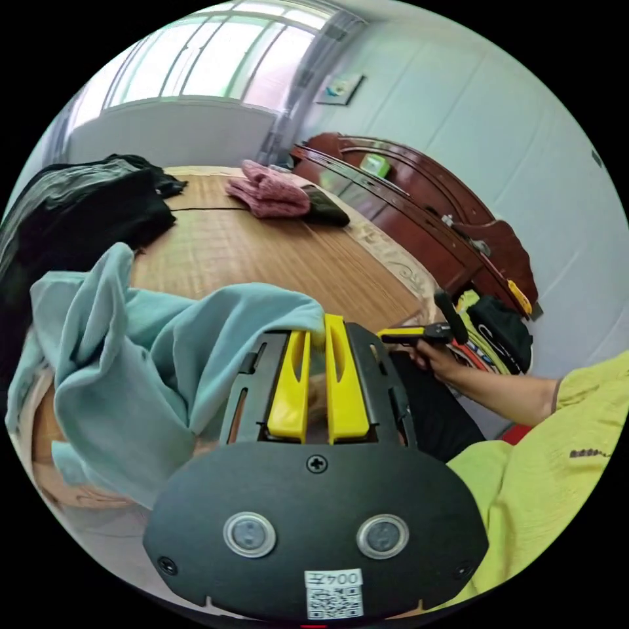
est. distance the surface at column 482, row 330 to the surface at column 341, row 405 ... 91.3 cm
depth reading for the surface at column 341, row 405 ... 7.0 cm
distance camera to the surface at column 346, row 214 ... 105.9 cm
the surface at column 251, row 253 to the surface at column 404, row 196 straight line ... 113.3 cm
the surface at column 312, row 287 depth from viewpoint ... 57.1 cm
